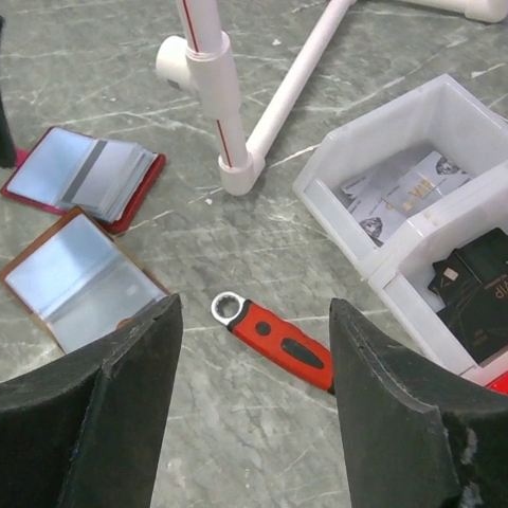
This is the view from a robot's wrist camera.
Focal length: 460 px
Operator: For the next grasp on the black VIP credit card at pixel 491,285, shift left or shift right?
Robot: Right
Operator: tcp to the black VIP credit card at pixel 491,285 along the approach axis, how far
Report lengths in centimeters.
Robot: 16.2 centimeters
